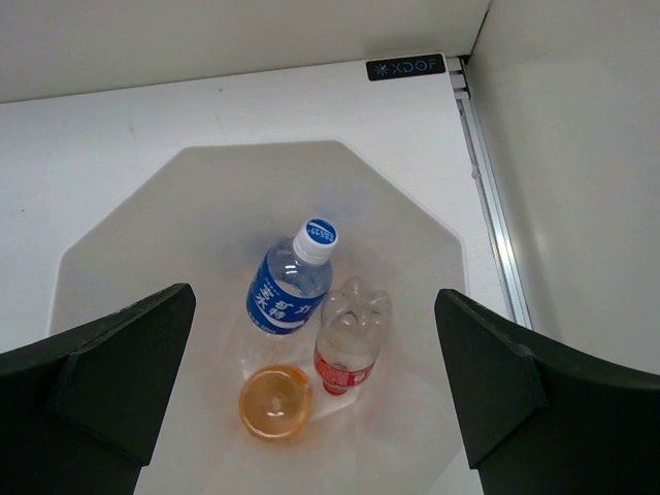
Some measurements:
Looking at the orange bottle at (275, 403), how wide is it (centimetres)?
6 centimetres
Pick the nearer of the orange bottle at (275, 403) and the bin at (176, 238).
the bin
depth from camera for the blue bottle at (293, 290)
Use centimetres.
31 centimetres
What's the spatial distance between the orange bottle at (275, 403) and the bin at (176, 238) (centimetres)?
18 centimetres
